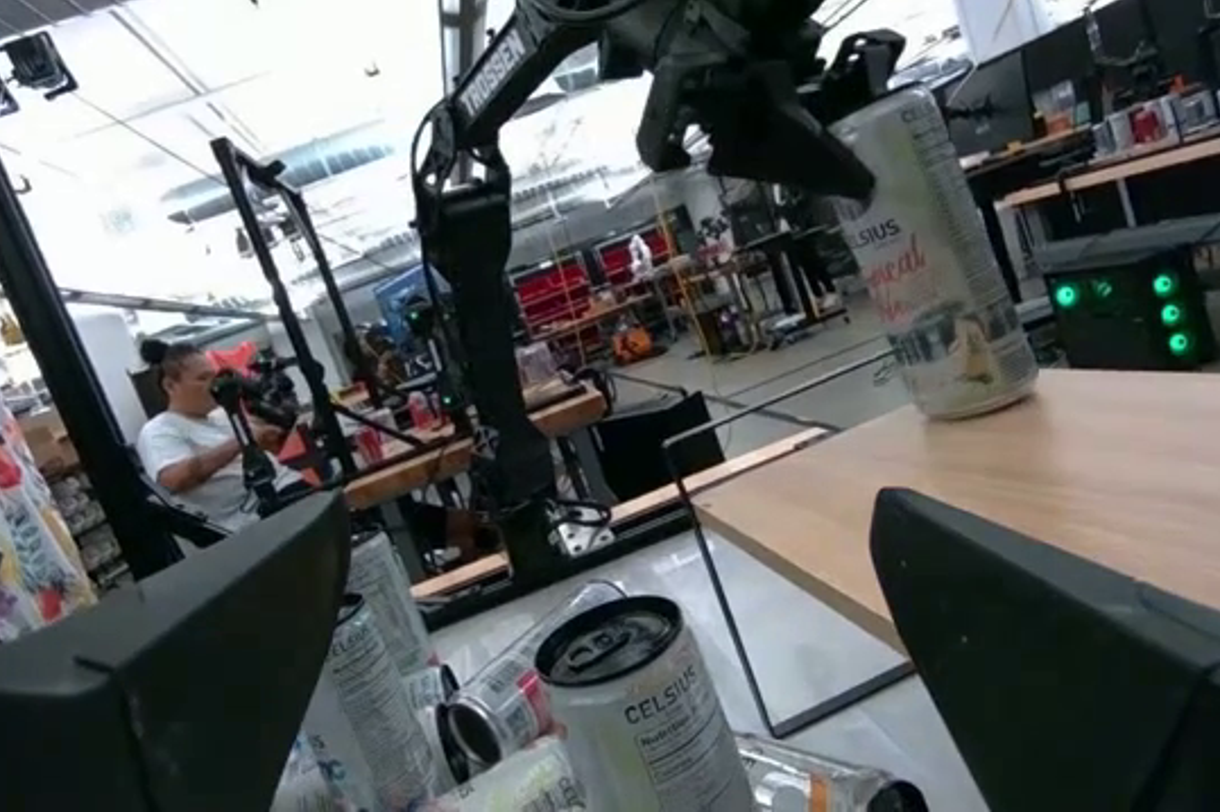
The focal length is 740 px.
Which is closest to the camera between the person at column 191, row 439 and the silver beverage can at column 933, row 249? silver beverage can
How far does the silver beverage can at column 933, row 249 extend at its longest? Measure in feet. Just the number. 0.5
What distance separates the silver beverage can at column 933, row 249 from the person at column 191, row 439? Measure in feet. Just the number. 8.1
